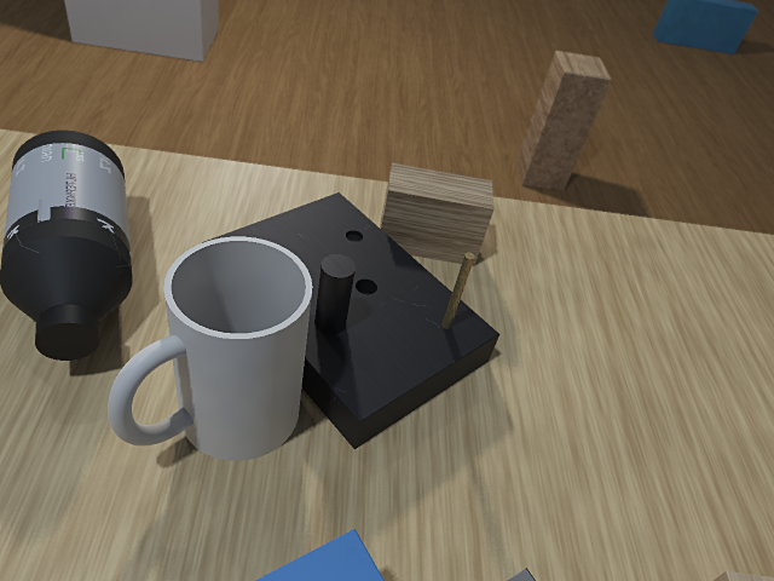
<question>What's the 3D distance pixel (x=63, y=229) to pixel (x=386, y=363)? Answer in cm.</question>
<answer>19.0 cm.</answer>
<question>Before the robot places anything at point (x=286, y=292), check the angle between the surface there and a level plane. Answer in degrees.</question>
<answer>90 deg.</answer>
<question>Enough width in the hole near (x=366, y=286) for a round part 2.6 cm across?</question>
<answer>No.</answer>
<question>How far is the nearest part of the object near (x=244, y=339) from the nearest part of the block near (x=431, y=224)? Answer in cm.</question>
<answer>13.5 cm.</answer>
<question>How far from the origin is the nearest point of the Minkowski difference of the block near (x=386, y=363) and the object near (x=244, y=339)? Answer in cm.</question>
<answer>0.4 cm.</answer>
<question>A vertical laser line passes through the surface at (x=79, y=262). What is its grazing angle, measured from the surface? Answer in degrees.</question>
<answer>50 deg.</answer>
